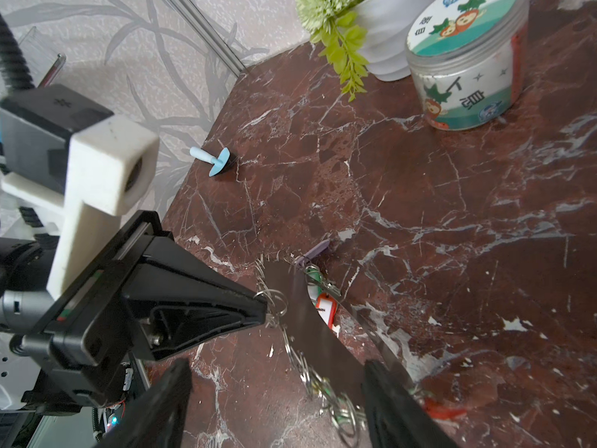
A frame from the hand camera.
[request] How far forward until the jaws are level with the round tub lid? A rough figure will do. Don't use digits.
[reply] twenty centimetres
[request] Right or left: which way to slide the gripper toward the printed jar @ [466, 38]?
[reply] right
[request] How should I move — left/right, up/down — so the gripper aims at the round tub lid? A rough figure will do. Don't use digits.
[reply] fifteen centimetres right and thirteen centimetres up
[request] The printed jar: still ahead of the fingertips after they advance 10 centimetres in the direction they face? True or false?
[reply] true
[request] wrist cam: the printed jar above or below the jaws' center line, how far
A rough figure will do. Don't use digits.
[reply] twelve centimetres up
